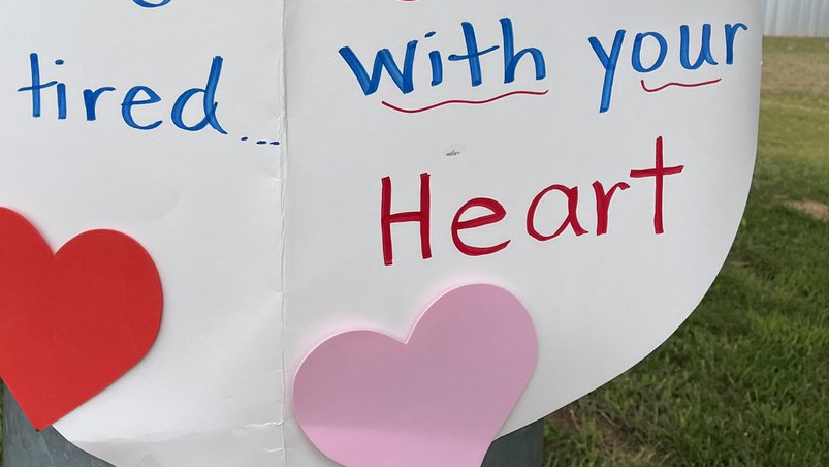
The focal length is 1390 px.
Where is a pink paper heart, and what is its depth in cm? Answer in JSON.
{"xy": [420, 393], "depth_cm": 80.5}
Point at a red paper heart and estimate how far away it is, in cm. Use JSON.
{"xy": [54, 306], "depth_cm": 81.9}
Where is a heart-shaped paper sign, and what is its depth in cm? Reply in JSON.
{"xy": [333, 71], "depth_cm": 75.8}
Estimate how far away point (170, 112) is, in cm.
76.8
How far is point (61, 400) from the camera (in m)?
0.83
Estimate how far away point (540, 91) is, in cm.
78.8
